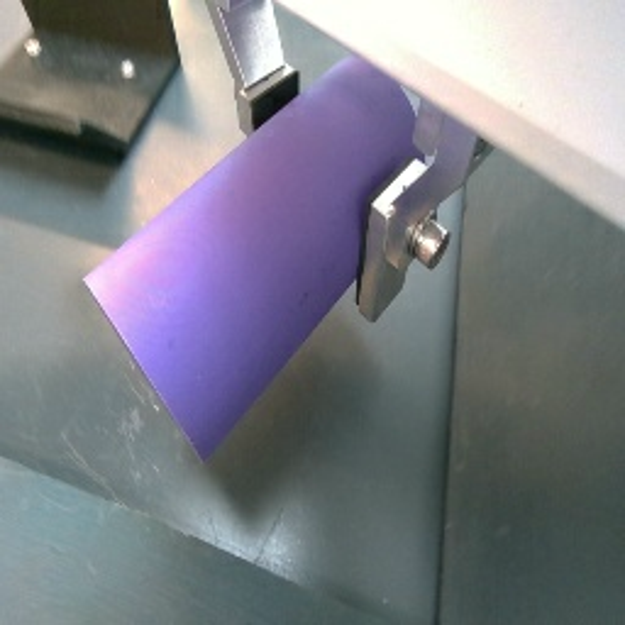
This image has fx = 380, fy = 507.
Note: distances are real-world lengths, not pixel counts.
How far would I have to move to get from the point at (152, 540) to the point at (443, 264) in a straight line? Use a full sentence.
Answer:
The vector from the point at (152, 540) to the point at (443, 264) has a length of 16.6 centimetres.
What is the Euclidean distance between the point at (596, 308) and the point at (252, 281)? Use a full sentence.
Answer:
The vector from the point at (596, 308) to the point at (252, 281) has a length of 12.1 centimetres.
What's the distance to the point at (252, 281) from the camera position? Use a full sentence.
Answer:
From where the picture was taken, the point at (252, 281) is about 10.2 centimetres away.
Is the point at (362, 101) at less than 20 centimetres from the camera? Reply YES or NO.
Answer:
YES
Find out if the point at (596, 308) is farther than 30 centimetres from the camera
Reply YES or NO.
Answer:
NO
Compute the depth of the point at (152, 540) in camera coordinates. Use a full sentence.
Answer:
The image puts the point at (152, 540) at a depth of 13.4 centimetres.
